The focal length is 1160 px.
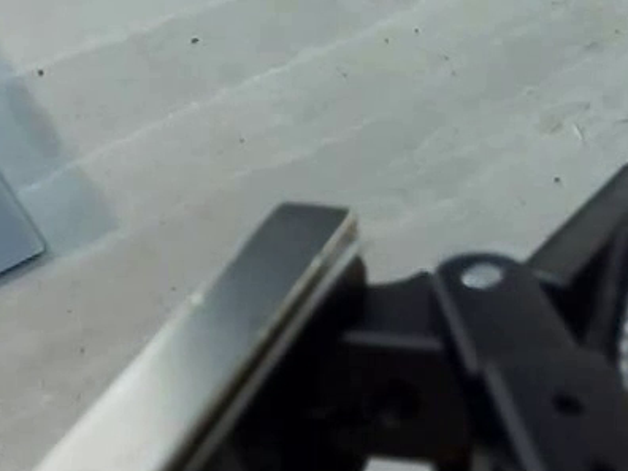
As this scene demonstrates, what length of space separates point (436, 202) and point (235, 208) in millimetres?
104

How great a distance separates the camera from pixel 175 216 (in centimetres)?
58.9

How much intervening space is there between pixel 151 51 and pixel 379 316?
524 millimetres

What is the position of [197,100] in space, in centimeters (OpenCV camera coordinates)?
(-6.1, -7.2, 62.4)

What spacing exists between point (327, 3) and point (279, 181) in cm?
12.4

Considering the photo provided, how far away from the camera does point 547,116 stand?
645mm

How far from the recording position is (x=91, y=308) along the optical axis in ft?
1.84

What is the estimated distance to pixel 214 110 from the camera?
622 mm

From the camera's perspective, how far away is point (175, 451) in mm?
102

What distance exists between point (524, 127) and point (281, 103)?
135 millimetres

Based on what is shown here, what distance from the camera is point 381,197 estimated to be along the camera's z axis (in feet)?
1.99

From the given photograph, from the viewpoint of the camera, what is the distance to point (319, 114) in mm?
628

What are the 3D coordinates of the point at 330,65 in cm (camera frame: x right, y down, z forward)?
(0.9, -9.5, 64.4)

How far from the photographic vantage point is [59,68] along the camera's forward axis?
2.052 feet

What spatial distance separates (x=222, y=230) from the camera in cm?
58.8

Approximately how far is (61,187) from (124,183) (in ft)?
0.10

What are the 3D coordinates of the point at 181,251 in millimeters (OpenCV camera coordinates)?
(-63, 7, 580)

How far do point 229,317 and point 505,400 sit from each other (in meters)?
0.03
